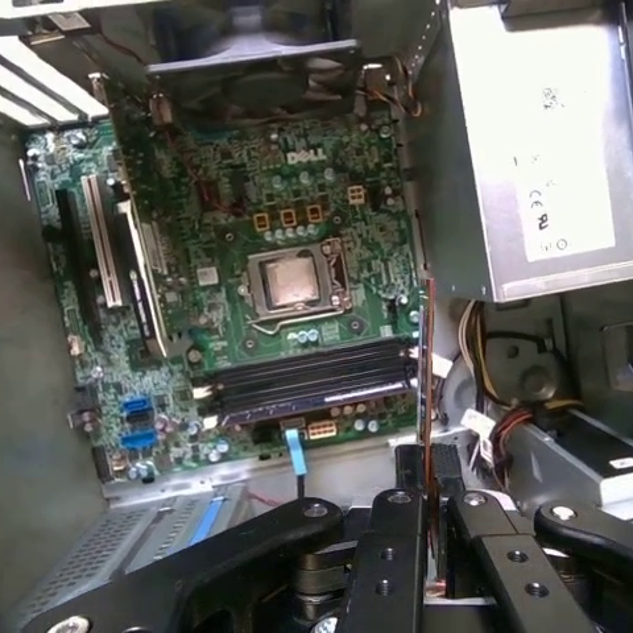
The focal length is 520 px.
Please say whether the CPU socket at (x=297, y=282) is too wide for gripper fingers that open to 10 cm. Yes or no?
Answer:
no
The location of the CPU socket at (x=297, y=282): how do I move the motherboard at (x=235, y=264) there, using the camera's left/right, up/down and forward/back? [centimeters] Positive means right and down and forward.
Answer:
(4.3, 1.3, 0.0)
